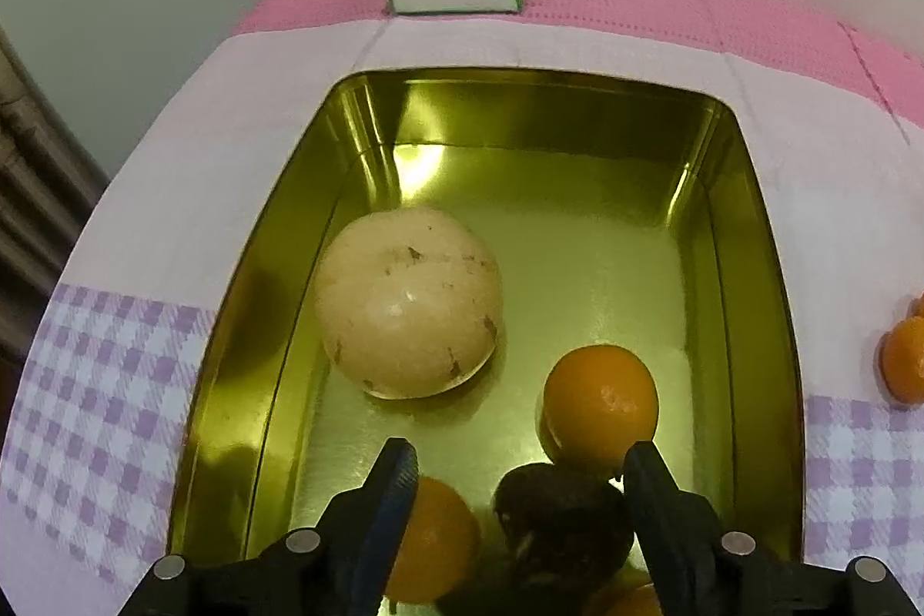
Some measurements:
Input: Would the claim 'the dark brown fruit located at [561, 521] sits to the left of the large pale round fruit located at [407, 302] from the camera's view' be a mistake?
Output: yes
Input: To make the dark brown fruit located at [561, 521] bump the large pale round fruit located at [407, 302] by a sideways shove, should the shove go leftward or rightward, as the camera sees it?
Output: leftward
